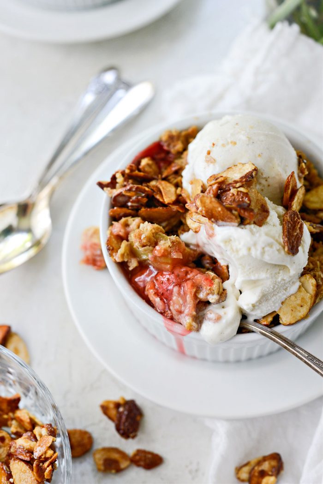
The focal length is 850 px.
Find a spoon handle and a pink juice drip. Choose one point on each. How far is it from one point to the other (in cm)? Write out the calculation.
Spoon handle: pixel (85, 114), depth ≈ 47.9 cm
Pink juice drip: pixel (176, 333), depth ≈ 36.1 cm
Offset across the image ≈ 12.1 cm
Depth offset = 47.9 - 36.1 = 11.8 cm
Straight-line distance = sqrt(offset across the image^2 + depth offset^2) = sqrt(12.1^2 + 11.8^2) = 16.9 cm
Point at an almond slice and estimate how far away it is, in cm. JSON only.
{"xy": [234, 176], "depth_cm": 35.3}
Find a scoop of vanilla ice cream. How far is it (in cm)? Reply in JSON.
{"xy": [251, 240], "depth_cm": 34.2}
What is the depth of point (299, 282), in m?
0.356
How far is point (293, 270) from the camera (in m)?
0.348
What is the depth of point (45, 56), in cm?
52.0
